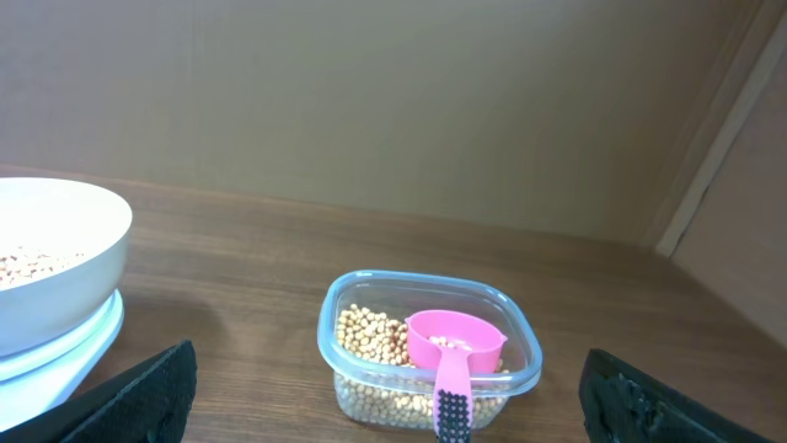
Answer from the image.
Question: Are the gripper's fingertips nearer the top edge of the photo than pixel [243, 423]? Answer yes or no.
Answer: Yes.

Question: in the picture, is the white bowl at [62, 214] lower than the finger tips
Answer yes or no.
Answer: No.

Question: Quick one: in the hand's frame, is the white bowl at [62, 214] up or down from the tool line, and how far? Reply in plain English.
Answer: Move the gripper 6.3 cm down.

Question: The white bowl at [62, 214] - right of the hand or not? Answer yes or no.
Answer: No.

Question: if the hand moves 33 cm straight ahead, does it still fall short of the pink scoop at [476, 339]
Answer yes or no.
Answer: No.

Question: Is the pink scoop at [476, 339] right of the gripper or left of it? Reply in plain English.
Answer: My answer: right.

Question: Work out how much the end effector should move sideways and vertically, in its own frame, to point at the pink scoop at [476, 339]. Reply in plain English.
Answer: Shift 7.1 cm right and 15.5 cm down.

